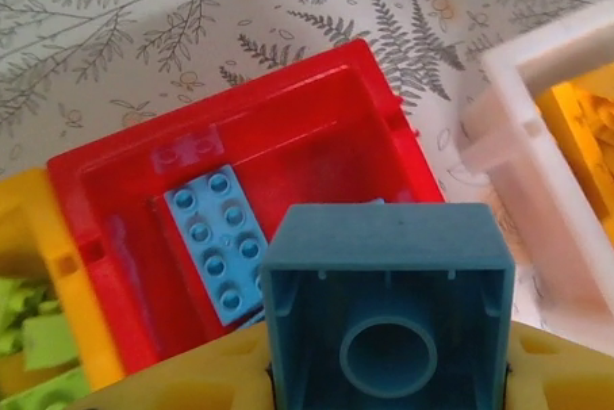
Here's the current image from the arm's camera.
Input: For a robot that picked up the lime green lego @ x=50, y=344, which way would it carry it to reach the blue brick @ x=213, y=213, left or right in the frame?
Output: Right.
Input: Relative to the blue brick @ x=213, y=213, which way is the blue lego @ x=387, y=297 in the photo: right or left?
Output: Right.
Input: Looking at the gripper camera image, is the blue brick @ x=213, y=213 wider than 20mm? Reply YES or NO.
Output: YES.
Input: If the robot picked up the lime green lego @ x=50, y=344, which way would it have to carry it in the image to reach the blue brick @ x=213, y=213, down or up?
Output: Up.
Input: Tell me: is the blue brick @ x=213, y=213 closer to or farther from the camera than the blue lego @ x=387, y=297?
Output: Farther.
